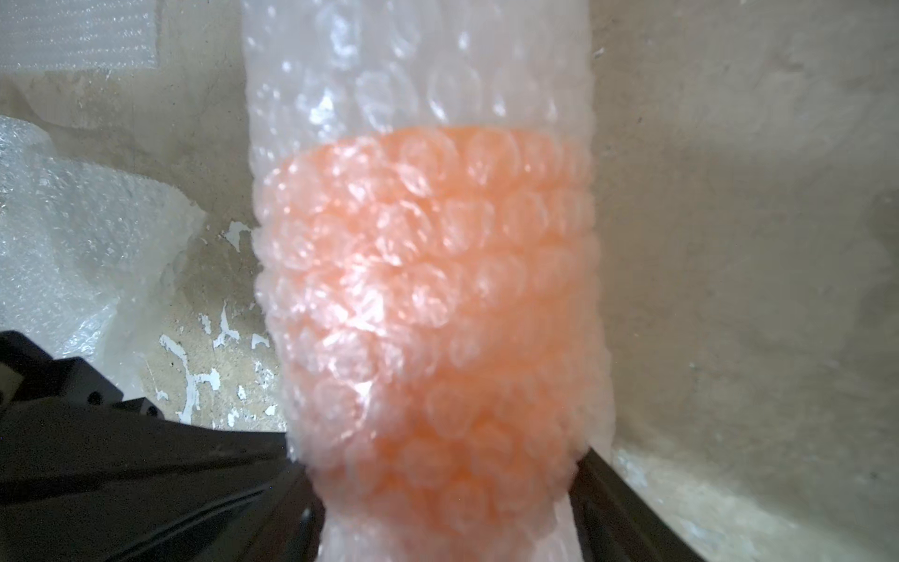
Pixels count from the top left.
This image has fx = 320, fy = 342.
The axial distance from the jaws to the bubble wrap located at <95, 311> is 163 mm.
Relative to the gripper, the bubble wrap located at <95, 311> is on the left.
